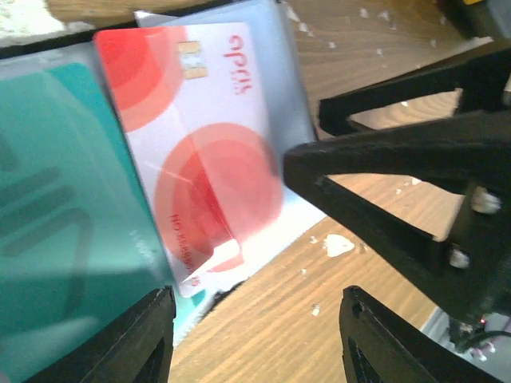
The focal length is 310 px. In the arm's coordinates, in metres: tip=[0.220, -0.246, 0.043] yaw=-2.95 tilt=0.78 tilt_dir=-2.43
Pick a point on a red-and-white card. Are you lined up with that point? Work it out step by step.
Red-and-white card: pixel (199, 175)
Going straight down, the gripper lands at: (208, 282)
Error right in the picture ~ -0.005 m
Error up in the picture ~ 0.040 m
Picture right, in the arm's axes = (cos(yaw), sin(yaw)) = (cos(-2.95), sin(-2.95)) = (-0.982, -0.190)
Picture up, in the arm's axes = (-sin(yaw), cos(yaw)) = (0.190, -0.982)
Move = error right * picture right + error up * picture up = -0.005 * (-0.982, -0.190) + 0.040 * (0.190, -0.982) = (0.013, -0.038) m
Goal = tip + move = (0.220, -0.246) + (0.013, -0.038) = (0.233, -0.284) m
Length of the move = sqrt(0.013**2 + (-0.038)**2) = 0.040 m
Lined up (within 0.02 m)? 0.040 >= 0.02, so no
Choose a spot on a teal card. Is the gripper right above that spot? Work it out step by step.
Teal card: pixel (56, 231)
Going straight down, the gripper lands at: (208, 282)
Error right in the picture ~ -0.048 m
Error up in the picture ~ 0.026 m
Picture right, in the arm's axes = (cos(yaw), sin(yaw)) = (cos(-2.95), sin(-2.95)) = (-0.982, -0.190)
Picture up, in the arm's axes = (-sin(yaw), cos(yaw)) = (0.190, -0.982)
Move = error right * picture right + error up * picture up = -0.048 * (-0.982, -0.190) + 0.026 * (0.190, -0.982) = (0.052, -0.016) m
Goal = tip + move = (0.220, -0.246) + (0.052, -0.016) = (0.272, -0.262) m
Length of the move = sqrt(0.052**2 + (-0.016)**2) = 0.054 m
Lined up (within 0.02 m)? 0.054 >= 0.02, so no
